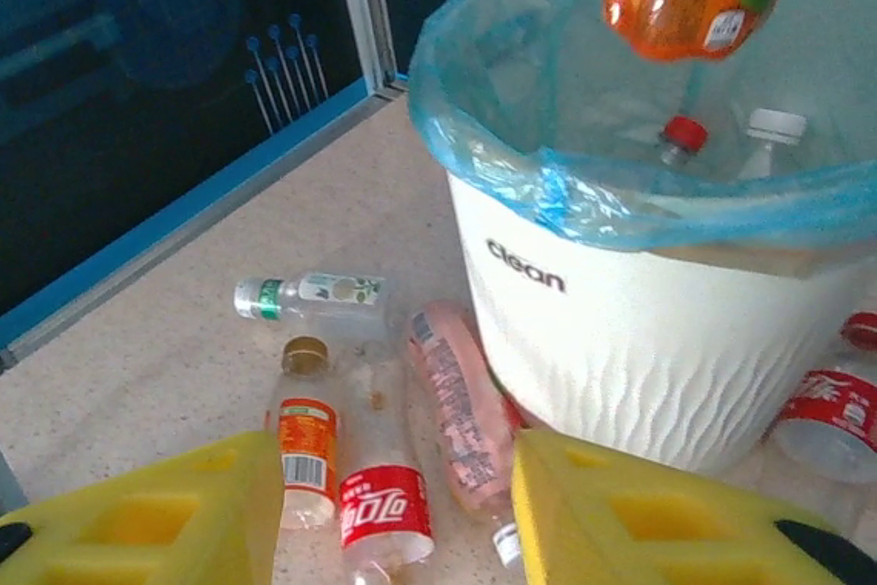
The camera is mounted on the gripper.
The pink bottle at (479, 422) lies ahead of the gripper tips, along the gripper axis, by twenty-five centimetres.
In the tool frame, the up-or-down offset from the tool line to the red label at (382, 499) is twenty-six centimetres down.
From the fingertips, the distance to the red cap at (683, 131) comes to forty-three centimetres.
